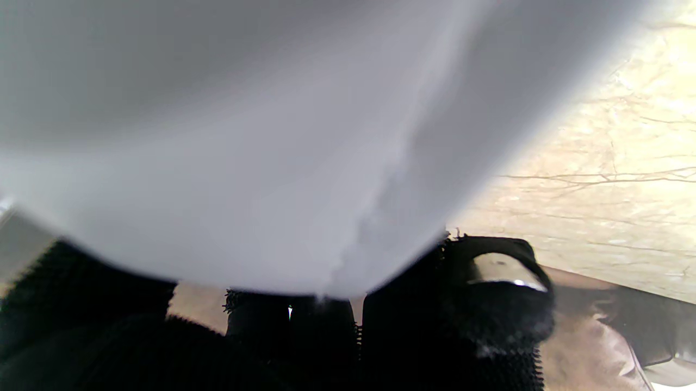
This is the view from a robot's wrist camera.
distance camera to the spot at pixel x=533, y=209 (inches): 11.2
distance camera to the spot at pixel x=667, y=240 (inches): 10.8
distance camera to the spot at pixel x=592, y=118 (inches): 6.8
